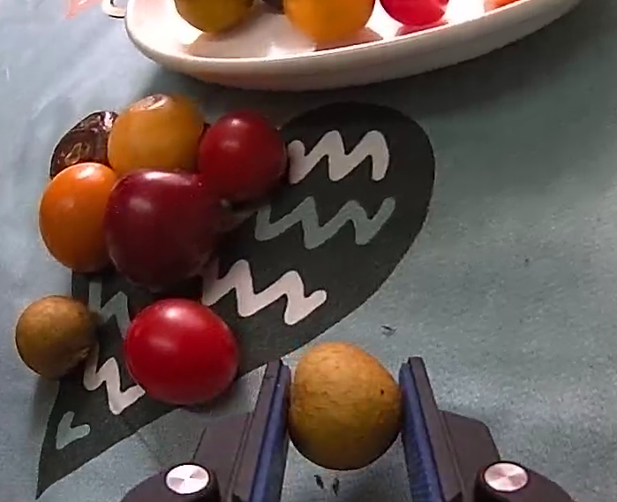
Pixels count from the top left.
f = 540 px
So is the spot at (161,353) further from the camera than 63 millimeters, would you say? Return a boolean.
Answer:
True
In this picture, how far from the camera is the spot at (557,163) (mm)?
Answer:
152 millimeters.
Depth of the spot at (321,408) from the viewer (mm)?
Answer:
107 millimeters.
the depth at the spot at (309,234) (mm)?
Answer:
172 millimeters.
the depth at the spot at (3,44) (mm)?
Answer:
364 millimeters.
